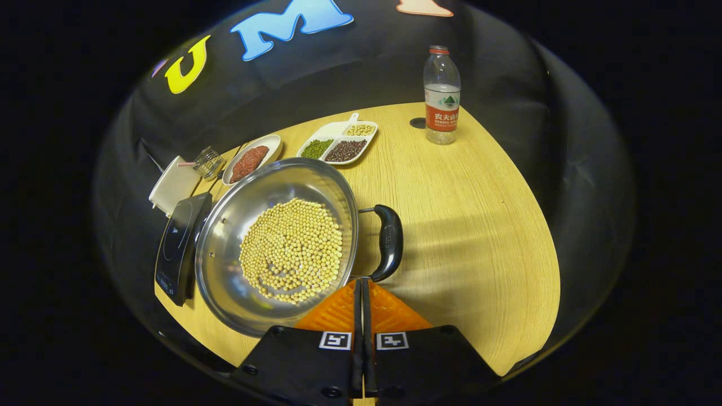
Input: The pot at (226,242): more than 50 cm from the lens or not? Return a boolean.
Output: False
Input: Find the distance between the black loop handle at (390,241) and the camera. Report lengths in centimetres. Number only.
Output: 15.4
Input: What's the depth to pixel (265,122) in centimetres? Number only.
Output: 52.1
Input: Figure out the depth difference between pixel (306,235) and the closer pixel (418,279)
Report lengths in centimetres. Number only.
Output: 6.5
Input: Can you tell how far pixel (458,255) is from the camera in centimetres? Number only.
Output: 19.2
